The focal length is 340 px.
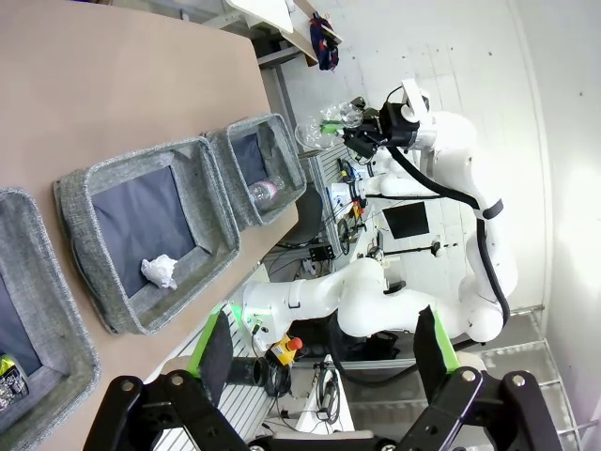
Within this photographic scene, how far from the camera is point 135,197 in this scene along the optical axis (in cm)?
48.0

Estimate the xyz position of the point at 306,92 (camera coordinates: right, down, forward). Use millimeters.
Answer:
(22, -1471, 3448)

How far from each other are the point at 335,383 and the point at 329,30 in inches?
96.38

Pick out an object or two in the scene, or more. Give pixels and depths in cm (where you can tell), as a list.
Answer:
- bottle (266,189): 79.2 cm
- cup (310,135)
- paper wad (158,273): 47.7 cm

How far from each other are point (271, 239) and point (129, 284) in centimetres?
48.5

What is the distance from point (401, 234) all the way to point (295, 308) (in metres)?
2.315

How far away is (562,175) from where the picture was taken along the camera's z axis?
8.252 ft

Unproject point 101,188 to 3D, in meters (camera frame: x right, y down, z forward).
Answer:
(-0.284, -0.059, 0.417)

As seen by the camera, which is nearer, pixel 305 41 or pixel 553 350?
pixel 305 41

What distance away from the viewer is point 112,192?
1.433 feet

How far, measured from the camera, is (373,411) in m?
2.960

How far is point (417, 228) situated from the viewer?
117.02 inches

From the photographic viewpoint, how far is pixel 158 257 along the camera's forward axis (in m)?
0.489

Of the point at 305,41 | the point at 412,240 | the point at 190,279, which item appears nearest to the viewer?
the point at 190,279

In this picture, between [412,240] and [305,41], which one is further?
[412,240]

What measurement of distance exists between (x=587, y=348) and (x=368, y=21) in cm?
374.4

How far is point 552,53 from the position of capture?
2097 mm

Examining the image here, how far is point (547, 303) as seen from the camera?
3.067 meters
